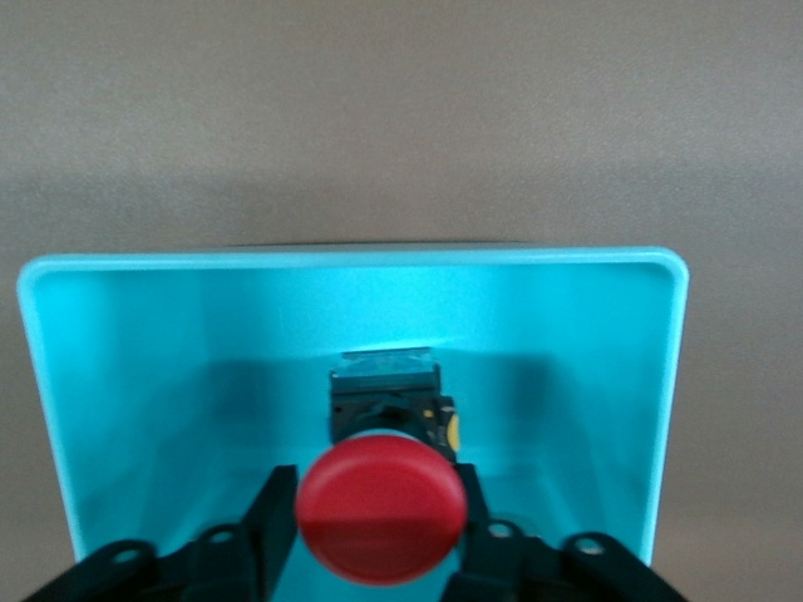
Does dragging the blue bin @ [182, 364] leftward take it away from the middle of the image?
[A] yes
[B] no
A
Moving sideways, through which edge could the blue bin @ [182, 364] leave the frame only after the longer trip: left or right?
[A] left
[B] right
B
